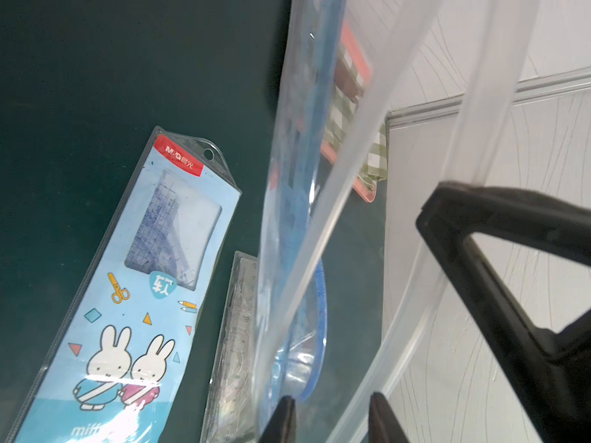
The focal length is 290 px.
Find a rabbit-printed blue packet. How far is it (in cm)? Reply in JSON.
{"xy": [89, 426], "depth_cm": 17.3}
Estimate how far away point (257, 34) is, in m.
0.305
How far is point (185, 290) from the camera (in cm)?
22.4
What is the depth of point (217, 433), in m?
0.259
